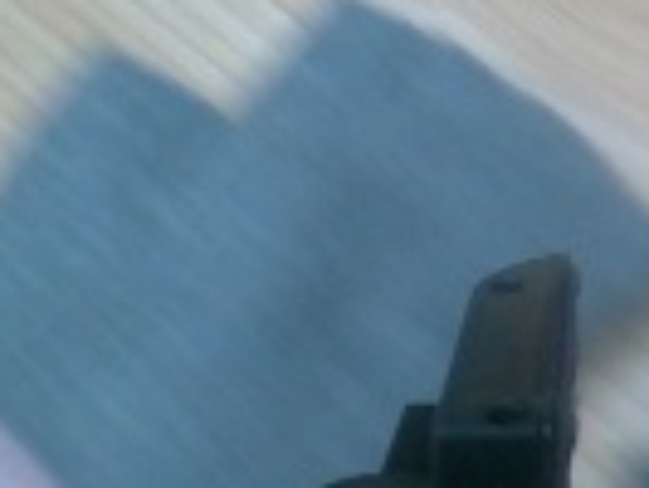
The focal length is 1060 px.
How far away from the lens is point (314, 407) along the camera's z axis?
6.74 inches

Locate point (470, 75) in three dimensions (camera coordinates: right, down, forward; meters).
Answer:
(0.028, -0.032, 0.201)

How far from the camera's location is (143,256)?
193mm

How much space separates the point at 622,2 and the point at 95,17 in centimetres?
11.1

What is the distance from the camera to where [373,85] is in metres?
0.205

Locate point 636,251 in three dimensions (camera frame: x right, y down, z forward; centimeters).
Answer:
(5.3, 0.1, 17.6)

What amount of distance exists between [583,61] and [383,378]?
83 mm

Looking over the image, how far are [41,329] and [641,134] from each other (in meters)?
0.112

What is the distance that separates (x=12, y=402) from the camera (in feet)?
0.591

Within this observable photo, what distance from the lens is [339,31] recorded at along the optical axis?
216 mm

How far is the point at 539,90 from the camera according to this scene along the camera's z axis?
0.689ft

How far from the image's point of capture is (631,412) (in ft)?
0.560

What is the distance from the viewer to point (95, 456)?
0.172m

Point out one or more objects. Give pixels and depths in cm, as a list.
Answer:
- blurred grey glove (231,261): 18.8 cm
